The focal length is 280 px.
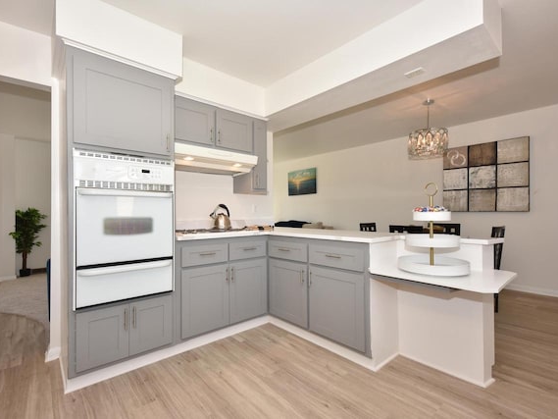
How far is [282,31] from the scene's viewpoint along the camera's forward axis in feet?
7.57

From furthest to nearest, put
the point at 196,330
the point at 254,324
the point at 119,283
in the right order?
the point at 254,324, the point at 196,330, the point at 119,283

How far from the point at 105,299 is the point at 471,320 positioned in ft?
8.30

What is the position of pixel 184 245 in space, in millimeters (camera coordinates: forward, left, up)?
(2384, 804, -309)

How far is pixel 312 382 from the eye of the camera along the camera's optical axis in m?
1.99

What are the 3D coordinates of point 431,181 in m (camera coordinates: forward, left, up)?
(5.09, -2.67, 0.50)

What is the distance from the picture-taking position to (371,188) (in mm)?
5921

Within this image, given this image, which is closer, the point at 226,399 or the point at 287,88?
the point at 226,399

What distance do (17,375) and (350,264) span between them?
2.61 meters

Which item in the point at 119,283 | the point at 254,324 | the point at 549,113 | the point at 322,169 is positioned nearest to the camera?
the point at 119,283

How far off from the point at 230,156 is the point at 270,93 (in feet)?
3.14

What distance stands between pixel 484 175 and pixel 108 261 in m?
5.08

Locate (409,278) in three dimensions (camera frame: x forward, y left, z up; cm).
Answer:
(188, -85, -45)

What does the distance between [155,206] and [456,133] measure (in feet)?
15.8

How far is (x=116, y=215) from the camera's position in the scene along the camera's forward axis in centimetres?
199

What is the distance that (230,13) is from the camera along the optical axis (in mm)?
2094

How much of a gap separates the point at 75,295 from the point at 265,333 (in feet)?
5.43

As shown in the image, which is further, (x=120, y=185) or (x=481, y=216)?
(x=481, y=216)

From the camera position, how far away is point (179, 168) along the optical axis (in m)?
2.88

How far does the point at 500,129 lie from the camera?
434 cm

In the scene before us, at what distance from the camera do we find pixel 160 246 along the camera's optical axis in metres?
2.20

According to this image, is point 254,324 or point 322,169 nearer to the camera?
point 254,324

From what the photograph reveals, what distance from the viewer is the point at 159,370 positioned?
212cm
